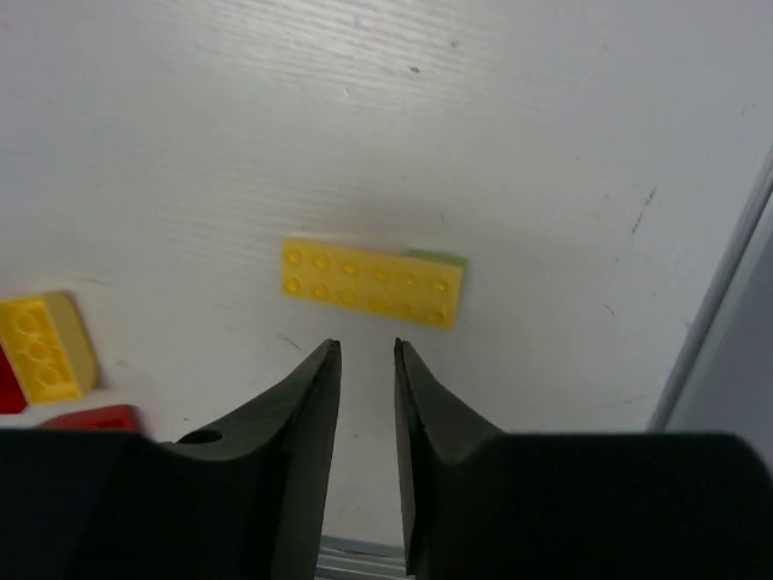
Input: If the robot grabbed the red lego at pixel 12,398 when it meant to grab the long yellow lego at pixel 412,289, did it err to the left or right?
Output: Left
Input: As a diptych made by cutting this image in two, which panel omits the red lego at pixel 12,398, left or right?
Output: Right
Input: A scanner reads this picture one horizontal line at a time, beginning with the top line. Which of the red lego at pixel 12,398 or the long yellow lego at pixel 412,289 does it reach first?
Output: The long yellow lego
